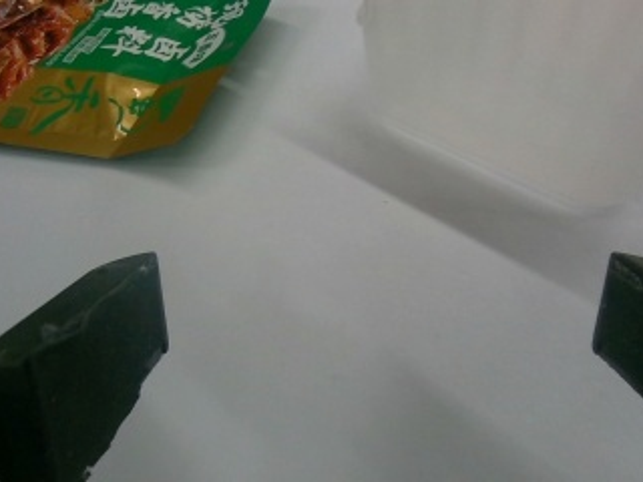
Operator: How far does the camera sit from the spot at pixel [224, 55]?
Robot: 235 mm.
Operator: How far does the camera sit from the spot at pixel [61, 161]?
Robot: 232 mm.
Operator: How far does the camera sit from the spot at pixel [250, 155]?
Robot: 222 mm.
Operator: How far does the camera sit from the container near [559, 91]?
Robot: 149 mm.
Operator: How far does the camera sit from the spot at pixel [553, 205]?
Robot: 182 mm.
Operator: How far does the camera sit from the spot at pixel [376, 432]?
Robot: 137 mm.
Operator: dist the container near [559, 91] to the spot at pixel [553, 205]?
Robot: 52 mm.
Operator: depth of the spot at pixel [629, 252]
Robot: 166 mm.
